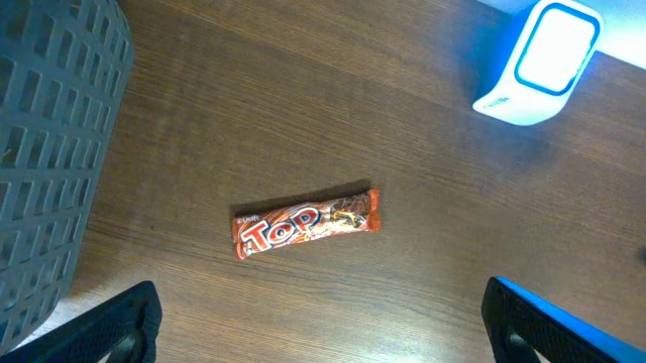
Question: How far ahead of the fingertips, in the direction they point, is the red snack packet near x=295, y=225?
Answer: about 0.250 m

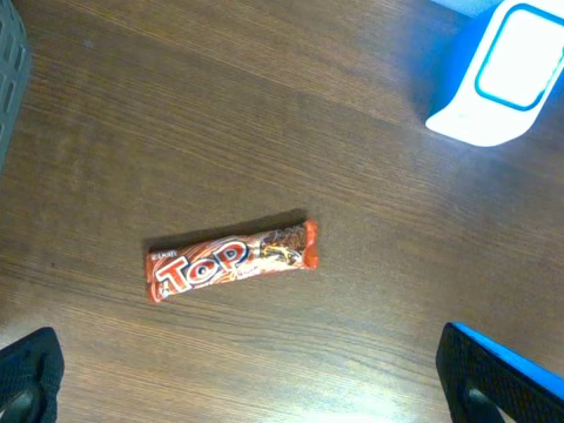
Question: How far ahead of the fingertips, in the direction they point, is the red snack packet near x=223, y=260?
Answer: about 0.251 m

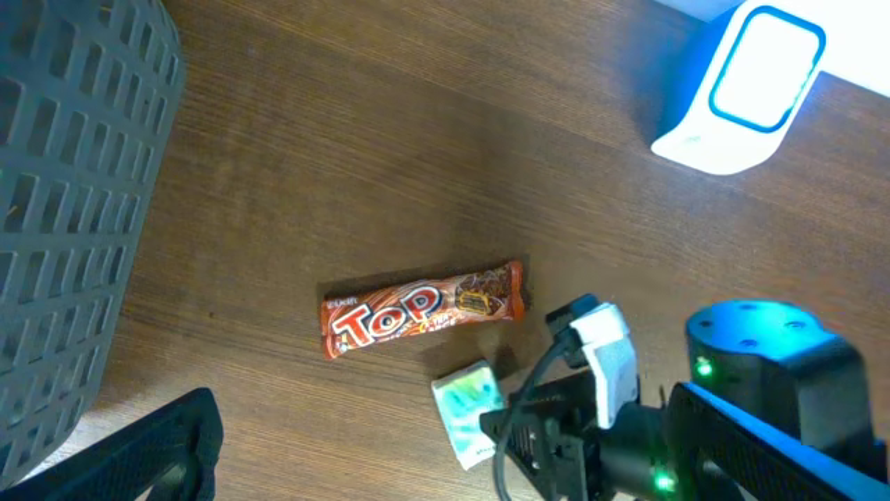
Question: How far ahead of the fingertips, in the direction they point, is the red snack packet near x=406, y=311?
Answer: about 0.250 m

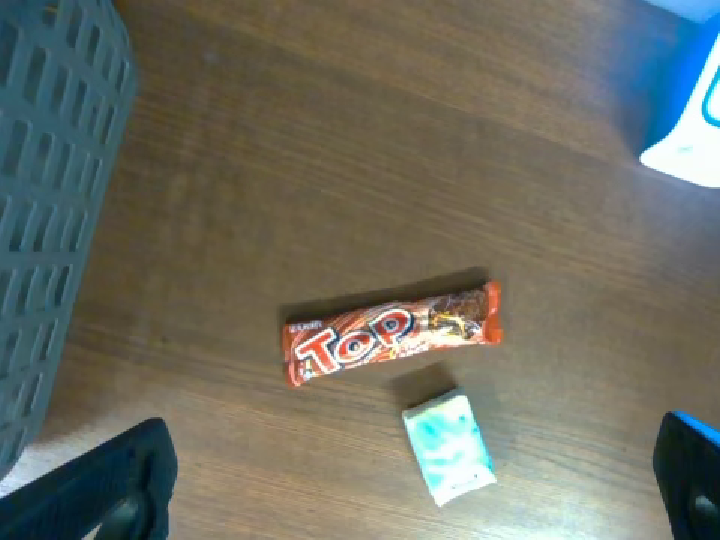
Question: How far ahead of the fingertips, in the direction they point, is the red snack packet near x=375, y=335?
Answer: about 0.250 m

